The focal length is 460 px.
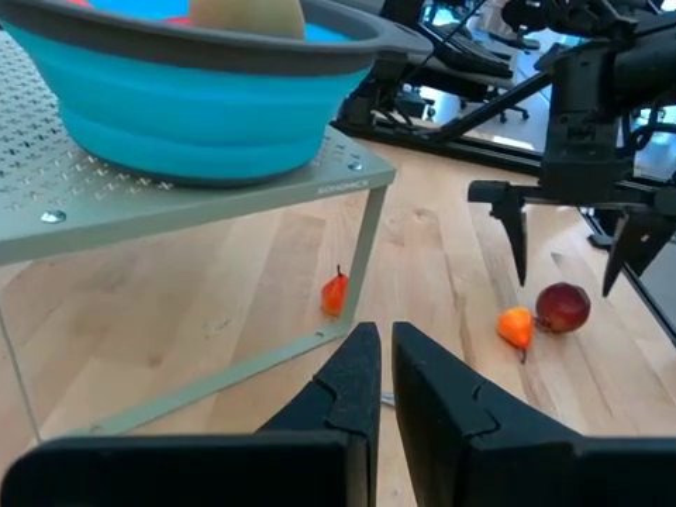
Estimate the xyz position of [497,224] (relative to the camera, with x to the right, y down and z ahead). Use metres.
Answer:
(0.211, -0.038, 0.601)

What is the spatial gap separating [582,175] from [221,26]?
30.2 centimetres

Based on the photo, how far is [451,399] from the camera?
2.66 inches

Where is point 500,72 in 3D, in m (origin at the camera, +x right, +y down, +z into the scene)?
(0.378, -0.420, 1.056)

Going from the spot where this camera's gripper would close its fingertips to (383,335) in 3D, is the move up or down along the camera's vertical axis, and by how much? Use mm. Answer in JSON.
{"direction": "down", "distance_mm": 48}

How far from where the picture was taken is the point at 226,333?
1.179ft

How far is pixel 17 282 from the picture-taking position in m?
0.360

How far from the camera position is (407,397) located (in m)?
0.087

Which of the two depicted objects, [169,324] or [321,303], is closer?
[169,324]

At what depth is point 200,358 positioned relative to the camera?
13.13 inches

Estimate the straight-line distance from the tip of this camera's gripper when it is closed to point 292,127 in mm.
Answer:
137

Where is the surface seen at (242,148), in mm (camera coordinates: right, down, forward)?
(-44, -49, 213)

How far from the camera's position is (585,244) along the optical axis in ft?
1.978

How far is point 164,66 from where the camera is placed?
0.168m

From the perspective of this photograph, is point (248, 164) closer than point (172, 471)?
No

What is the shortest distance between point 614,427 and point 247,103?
36.1 cm

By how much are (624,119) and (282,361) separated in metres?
0.339

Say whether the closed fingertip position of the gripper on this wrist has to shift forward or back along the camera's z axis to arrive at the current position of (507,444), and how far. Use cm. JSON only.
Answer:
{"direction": "back", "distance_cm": 5.8}

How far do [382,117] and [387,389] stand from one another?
566 mm

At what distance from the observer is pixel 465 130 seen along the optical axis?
0.754 meters

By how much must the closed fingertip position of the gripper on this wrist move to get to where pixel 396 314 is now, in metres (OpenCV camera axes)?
(0.043, 0.036, 0.306)

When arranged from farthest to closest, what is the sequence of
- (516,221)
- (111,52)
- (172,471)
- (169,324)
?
(516,221), (169,324), (111,52), (172,471)

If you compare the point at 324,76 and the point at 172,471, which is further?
the point at 324,76

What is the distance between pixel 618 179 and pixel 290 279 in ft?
0.941

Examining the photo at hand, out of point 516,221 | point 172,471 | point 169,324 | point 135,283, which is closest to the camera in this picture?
point 172,471

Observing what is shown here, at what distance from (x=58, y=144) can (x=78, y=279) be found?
16.7cm

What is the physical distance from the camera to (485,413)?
0.063 meters
